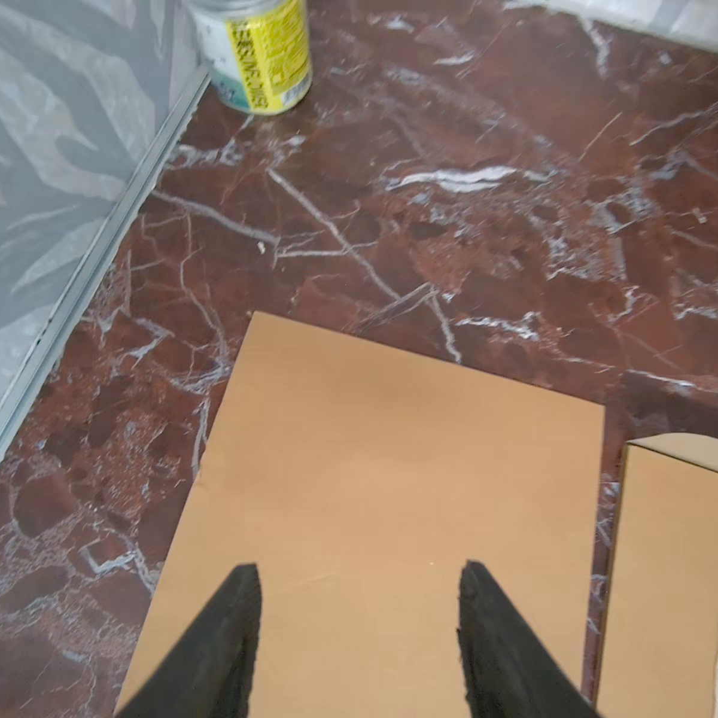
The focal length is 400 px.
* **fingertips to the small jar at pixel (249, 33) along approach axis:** 26 cm
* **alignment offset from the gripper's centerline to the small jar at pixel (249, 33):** Left: 7 cm, then up: 15 cm
